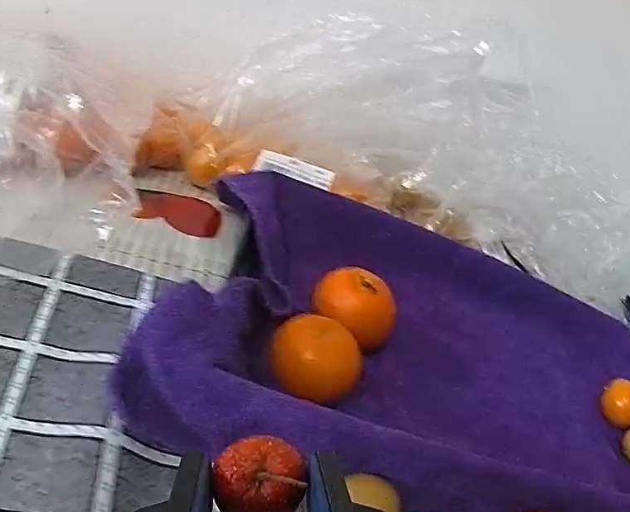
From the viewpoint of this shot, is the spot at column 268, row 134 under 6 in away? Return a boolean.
False
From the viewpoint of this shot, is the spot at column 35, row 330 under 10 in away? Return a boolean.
True
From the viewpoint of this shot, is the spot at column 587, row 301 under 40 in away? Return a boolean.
True
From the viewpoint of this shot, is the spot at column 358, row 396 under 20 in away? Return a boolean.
True
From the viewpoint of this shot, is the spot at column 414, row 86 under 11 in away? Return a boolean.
False
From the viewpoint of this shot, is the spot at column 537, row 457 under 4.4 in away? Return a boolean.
False
